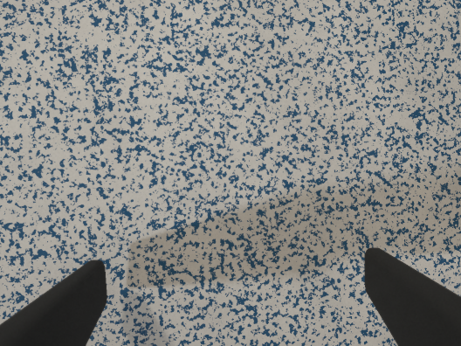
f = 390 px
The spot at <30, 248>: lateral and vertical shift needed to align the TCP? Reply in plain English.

To face the spot at <30, 248> head-on, the hand should translate 7.5 cm to the left and 0.8 cm up.

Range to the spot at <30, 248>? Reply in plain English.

The camera depth at the spot at <30, 248> is 14.4 cm.

